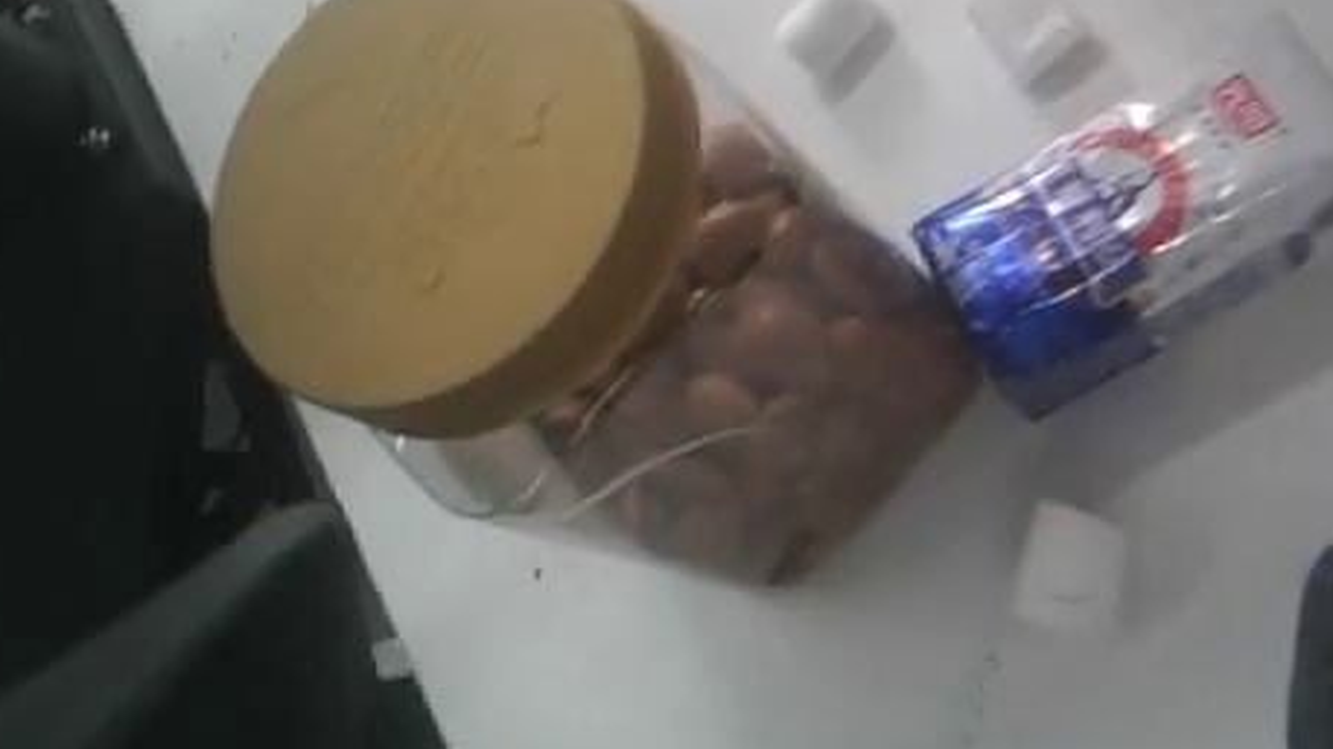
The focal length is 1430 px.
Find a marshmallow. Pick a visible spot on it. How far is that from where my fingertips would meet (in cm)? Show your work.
Where the fingertips would meet: at (832, 632), depth ≈ 12.0 cm
Marshmallow: at (1071, 566), depth ≈ 33.0 cm
Ahead = object depth − fingertip depth = 33.0 − 12.0 = 21.0 cm
Right of the fingertips ≈ 5.4 cm
Down from the fingertips ≈ 4.1 cm
Distance = √(ahead² + right² + down²) = √(21.0² + 5.4² + 4.1²) = 22.1 cm
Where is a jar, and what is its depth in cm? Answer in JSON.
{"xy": [494, 199], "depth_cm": 24.5}
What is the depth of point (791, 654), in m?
0.364
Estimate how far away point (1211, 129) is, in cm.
32.0
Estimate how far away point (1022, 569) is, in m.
0.342
